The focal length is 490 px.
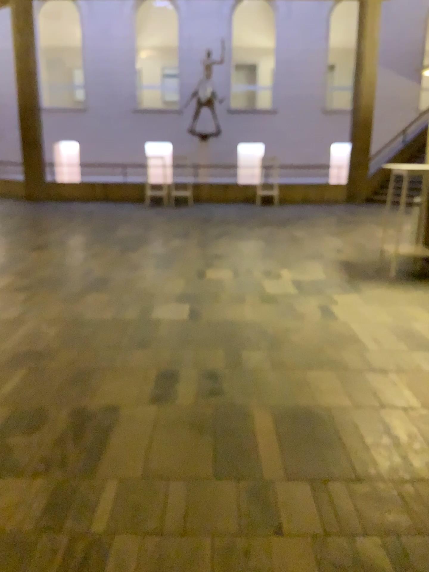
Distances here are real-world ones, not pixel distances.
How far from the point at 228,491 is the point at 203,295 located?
107 inches

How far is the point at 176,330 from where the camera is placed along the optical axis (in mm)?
3738

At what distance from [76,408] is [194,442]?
2.34 ft

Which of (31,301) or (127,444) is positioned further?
(31,301)

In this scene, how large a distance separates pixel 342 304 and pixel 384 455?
227 centimetres

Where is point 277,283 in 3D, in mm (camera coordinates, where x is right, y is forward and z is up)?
(647, 4953, -41)

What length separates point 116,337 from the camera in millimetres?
3580

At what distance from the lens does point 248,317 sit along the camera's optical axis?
4031mm

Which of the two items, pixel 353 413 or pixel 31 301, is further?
pixel 31 301

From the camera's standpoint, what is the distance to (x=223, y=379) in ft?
9.68

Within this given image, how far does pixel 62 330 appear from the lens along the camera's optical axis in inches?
146

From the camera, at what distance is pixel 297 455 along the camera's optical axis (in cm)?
222

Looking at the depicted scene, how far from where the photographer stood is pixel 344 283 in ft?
16.4

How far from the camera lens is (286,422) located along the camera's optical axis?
98.1 inches

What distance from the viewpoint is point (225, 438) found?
235cm

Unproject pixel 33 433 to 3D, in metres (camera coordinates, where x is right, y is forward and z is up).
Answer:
(-0.88, 2.38, -0.75)

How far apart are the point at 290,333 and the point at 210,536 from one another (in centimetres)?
211

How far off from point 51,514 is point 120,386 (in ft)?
3.40

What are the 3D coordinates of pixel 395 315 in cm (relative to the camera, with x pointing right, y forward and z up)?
(154, 411, -30)

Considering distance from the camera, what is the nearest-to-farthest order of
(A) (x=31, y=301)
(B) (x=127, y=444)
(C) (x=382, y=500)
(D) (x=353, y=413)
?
1. (C) (x=382, y=500)
2. (B) (x=127, y=444)
3. (D) (x=353, y=413)
4. (A) (x=31, y=301)

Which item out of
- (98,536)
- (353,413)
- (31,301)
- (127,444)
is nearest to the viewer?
(98,536)

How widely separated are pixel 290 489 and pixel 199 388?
955 mm
